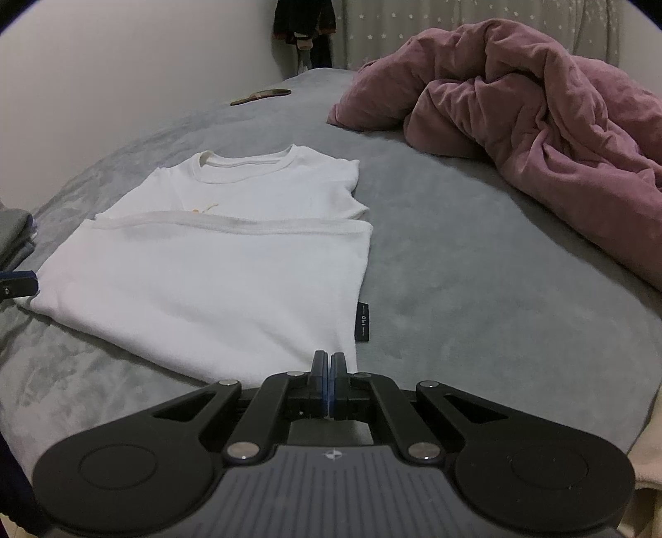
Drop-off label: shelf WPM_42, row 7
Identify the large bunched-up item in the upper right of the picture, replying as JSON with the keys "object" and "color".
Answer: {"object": "blanket", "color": "dusty pink"}
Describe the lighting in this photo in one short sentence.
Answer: The lighting is soft and fairly even, with no harsh shadows.
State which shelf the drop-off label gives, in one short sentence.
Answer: The drop-off label gives shelf WPM_42.
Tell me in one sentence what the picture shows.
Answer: A black gripper is positioned in front of a partly folded white shirt lying on a grey-covered bed, with rumpled bedding and a patterned curtain behind it.
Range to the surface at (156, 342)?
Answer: 17.1 centimeters.
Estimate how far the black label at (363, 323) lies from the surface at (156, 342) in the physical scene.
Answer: 13.2 centimeters.
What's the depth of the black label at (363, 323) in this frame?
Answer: 18.6 centimeters.
